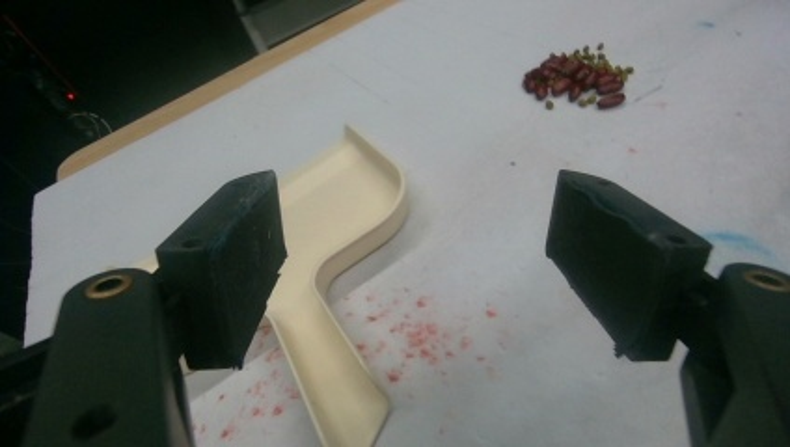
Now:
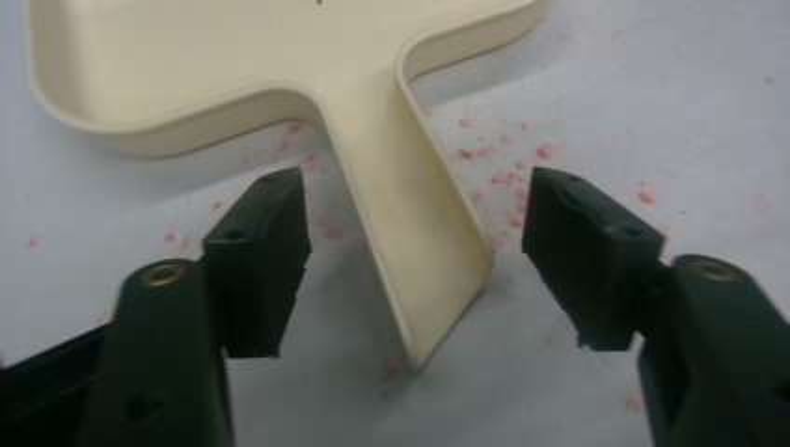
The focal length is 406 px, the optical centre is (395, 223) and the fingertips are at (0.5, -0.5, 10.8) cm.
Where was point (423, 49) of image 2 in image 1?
[330, 264]
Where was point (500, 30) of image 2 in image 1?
[379, 234]
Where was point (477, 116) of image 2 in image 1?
[377, 291]
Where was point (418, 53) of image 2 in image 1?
[326, 267]
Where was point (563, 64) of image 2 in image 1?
[426, 242]
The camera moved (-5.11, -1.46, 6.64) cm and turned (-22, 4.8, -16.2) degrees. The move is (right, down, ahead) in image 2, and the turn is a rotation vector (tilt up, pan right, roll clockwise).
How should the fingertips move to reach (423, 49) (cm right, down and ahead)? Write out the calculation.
Match in image 1: (330, 264)
Lens distortion: small
Corrected for the turn = (330, 264) rotated by (22, -4.8, 16.2) degrees = (304, 79)
Disparity in x = 304 − 423 = -119 px
Pixels from centre = 304 − 395 = -91 px
Depth = (focal length × move right − pixels from centre × move ahead) / disparity = (406 × (-5.11) − (-91) × 6.64) / (-119) = (-2074.66 − (-604.24)) / (-119) = -1470.42 / (-119) = 12.4 cm
Right of the camera = (x − centre x) × depth / focal length = (423 − 395) × 12.4 / 406 = 0.9 cm
Down from the camera = (y − centre y) × depth / focal length = (49 − 223) × 12.4 / 406 = -5.3 cm
Offset = (right, down, depth) − fingertips = (0.9, -5.3, 12.4) − (0.5, -0.5, 10.8) = (0.4, -4.8, 1.6) cm
Between the fingers? no
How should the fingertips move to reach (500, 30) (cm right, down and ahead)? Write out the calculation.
Match in image 1: (379, 234)
Lens distortion: small
Corrected for the turn = (379, 234) rotated by (22, -4.8, 16.2) degrees = (363, 63)
Disparity in x = 363 − 500 = -137 px
Pixels from centre = 363 − 395 = -32 px
Depth = (focal length × move right − pixels from centre × move ahead) / disparity = (406 × (-5.11) − (-32) × 6.64) / (-137) = (-2074.66 − (-212.48)) / (-137) = -1862.18 / (-137) = 13.6 cm
Right of the camera = (x − centre x) × depth / focal length = (500 − 395) × 13.6 / 406 = 3.5 cm
Down from the camera = (y − centre y) × depth / focal length = (30 − 223) × 13.6 / 406 = -6.5 cm
Offset = (right, down, depth) − fingertips = (3.5, -6.5, 13.6) − (0.5, -0.5, 10.8) = (3.0, -6.0, 2.8) cm
Between the fingers? no
